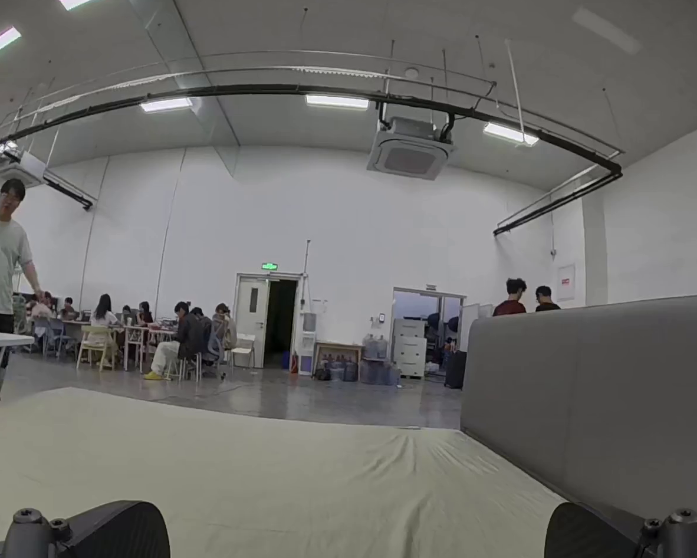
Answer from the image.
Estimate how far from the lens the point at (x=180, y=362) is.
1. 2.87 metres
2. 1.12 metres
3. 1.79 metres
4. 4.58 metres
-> 4
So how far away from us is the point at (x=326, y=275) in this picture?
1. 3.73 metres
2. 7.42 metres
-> 2
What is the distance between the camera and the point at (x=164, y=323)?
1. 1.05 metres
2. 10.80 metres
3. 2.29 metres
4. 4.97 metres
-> 4
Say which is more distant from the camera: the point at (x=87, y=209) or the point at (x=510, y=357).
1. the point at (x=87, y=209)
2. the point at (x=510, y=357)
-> 1
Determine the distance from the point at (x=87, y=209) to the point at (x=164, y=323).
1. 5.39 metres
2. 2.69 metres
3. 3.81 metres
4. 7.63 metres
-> 1
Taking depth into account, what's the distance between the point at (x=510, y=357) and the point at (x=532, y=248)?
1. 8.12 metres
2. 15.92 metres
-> 1
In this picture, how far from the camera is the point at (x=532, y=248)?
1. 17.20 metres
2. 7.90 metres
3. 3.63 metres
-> 2
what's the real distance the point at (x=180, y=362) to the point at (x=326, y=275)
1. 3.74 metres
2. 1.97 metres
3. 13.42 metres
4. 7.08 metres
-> 1
